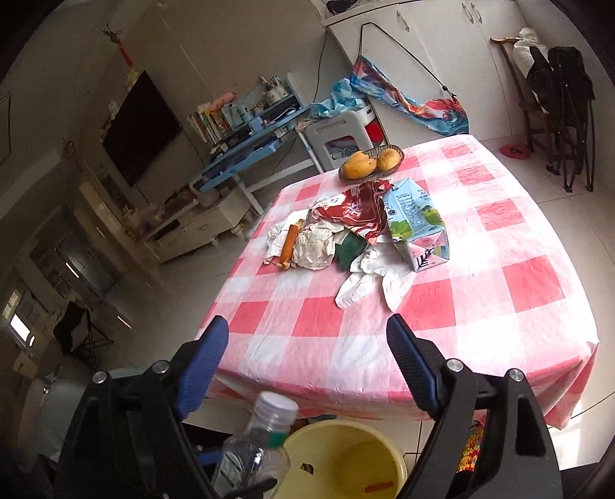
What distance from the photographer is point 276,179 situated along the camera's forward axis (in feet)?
5.06

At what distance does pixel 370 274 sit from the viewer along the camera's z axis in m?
0.26

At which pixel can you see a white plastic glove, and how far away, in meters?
(369, 276), 0.257 meters

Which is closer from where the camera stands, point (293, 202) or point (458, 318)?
point (458, 318)

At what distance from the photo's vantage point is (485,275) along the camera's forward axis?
0.18 meters

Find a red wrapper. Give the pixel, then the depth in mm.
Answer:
(358,211), 309 mm

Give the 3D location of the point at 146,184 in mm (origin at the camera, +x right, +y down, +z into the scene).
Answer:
(-1815, -827, 2116)

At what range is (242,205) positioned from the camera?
1744 mm

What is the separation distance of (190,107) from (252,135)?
937 millimetres

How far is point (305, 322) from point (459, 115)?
127.0 cm

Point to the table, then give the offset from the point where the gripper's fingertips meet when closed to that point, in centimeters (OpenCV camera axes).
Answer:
(481,307), offset (14.9, 0.7, 3.2)

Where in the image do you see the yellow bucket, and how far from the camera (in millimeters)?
(342, 453), 388 millimeters

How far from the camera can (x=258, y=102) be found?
4.328 feet

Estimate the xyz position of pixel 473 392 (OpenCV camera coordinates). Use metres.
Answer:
(0.055, 0.044, 0.054)

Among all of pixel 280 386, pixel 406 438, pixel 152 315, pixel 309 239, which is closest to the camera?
pixel 280 386

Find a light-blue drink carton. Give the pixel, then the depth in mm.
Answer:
(417, 227), 231 mm

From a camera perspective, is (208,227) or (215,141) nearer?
(215,141)

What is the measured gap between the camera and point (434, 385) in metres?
0.06

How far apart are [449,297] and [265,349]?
0.20 m

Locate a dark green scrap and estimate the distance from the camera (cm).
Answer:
(348, 250), 28.0 cm

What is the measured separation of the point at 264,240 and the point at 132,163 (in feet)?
8.07

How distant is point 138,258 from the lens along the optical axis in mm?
3294

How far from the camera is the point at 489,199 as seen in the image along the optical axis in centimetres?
23.8
